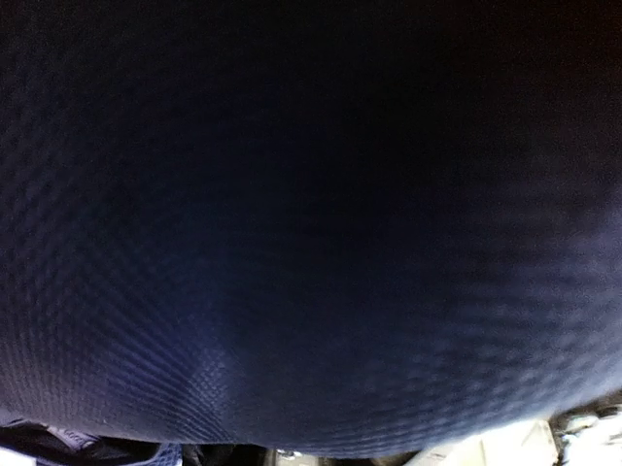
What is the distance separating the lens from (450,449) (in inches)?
11.16

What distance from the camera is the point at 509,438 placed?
1.064ft
